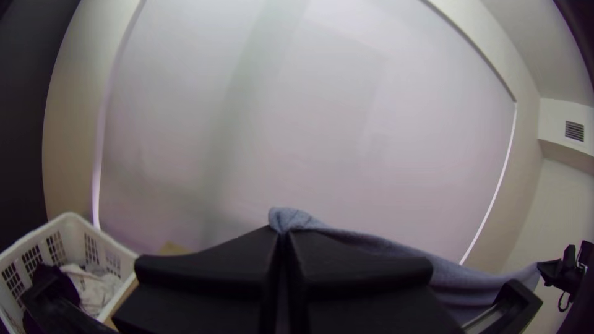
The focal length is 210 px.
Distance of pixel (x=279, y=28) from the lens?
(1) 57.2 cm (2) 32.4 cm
1
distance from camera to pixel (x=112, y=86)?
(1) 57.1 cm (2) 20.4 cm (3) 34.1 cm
1
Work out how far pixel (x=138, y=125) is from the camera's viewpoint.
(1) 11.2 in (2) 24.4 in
2
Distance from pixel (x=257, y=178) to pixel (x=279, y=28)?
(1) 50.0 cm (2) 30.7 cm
1
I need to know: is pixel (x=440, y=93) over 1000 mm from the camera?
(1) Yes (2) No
2
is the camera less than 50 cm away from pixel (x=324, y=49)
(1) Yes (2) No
2
